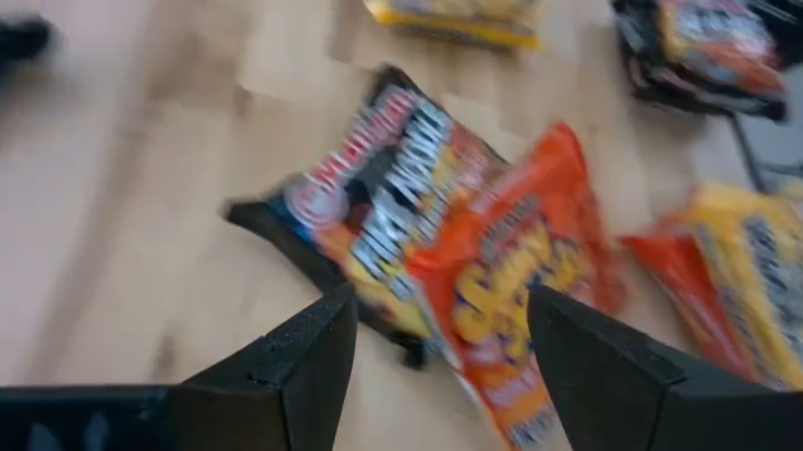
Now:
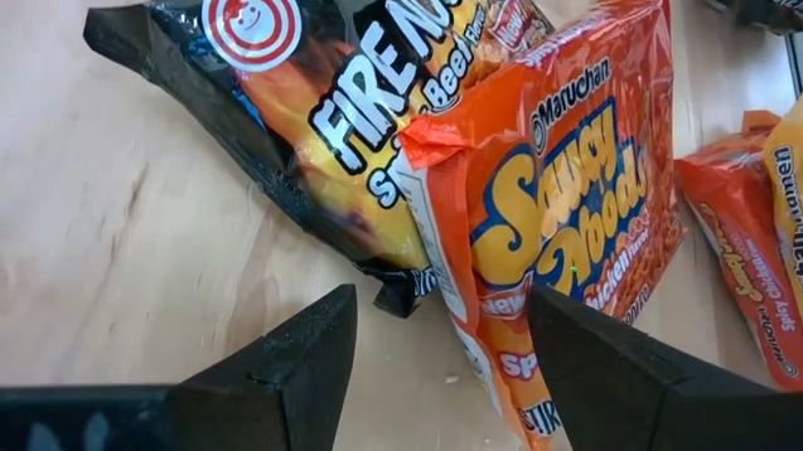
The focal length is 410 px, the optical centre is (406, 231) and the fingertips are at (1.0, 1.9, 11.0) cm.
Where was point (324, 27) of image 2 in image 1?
[356, 198]
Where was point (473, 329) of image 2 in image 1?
[463, 372]
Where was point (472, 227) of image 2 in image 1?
[448, 310]
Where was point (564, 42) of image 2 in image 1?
[500, 190]
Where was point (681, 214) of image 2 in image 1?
[635, 277]
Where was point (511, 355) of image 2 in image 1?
[492, 388]
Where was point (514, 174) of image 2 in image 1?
[473, 277]
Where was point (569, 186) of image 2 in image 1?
[514, 277]
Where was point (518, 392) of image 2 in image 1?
[500, 416]
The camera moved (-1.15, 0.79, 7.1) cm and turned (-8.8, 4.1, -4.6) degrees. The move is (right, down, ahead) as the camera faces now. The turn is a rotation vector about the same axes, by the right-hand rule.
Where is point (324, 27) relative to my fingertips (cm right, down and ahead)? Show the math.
Same point in image 1: (356, 198)
Lens distortion: small
With the camera's turn undone = (356, 198) rotated by (8.8, -4.1, 4.6) degrees = (330, 127)
Parallax in y = 127 - 27 = 100 px
Pixels from centre = 127 - 231 = -104 px
Depth = (focal length * move down - pixels from centre * move ahead) / parallax = (410 * 0.79 - (-104) * 7.1) / 100 = (323.9 - (-738.4)) / 100 = 1062.3 / 100 = 10.6 cm
Right of the camera = (x - centre x) * depth / focal length = (324 - 406) * 10.6 / 410 = -2.1 cm
Down from the camera = (y - centre y) * depth / focal length = (27 - 231) * 10.6 / 410 = -5.3 cm
From the fingertips = (right, down, depth) - fingertips = (-2.1, -5.3, 10.6) - (1.0, 1.9, 11.0) = (-3.1, -7.2, -0.4) cm
Between the fingers? no
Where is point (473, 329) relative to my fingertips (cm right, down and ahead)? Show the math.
Same point in image 1: (463, 372)
Lens distortion: small
With the camera's turn undone = (463, 372) rotated by (8.8, -4.1, 4.6) degrees = (423, 307)
Parallax in x = 423 - 473 = -50 px
Pixels from centre = 423 - 406 = 17 px
Depth = (focal length * move right - pixels from centre * move ahead) / parallax = (410 * (-1.15) - 17 * 7.1) / (-50) = (-471.5 - 120.7) / (-50) = -592.2 / (-50) = 11.8 cm
Right of the camera = (x - centre x) * depth / focal length = (473 - 406) * 11.8 / 410 = 1.9 cm
Down from the camera = (y - centre y) * depth / focal length = (329 - 231) * 11.8 / 410 = 2.8 cm
From the fingertips = (right, down, depth) - fingertips = (1.9, 2.8, 11.8) - (1.0, 1.9, 11.0) = (0.9, 0.9, 0.8) cm
Between the fingers? maybe
